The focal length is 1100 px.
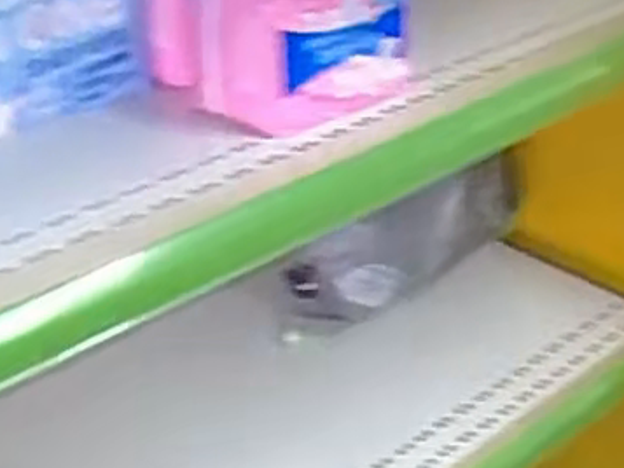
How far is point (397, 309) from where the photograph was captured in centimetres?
102.5

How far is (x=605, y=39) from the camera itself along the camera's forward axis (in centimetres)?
79.5

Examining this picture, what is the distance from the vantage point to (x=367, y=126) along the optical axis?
0.665 metres

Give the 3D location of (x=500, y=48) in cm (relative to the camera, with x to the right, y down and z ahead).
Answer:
(13.2, -13.0, 76.8)

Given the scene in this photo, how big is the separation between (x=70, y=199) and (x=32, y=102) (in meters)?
0.065

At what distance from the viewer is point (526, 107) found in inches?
28.04

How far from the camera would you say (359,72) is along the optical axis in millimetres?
670

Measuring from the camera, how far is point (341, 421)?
1035mm

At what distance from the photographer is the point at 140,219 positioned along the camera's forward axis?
575 mm

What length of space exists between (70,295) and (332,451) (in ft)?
1.855

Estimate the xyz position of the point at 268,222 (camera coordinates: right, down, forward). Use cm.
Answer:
(-2.3, -0.6, 58.7)

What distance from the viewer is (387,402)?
3.422 feet

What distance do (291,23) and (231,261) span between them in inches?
5.67

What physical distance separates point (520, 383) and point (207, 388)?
0.275 m

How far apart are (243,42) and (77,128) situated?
0.126 m

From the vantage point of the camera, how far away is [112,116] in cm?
67.8

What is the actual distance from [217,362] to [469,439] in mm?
234

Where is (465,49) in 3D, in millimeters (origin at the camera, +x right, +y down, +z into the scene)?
(107, -128, 764)
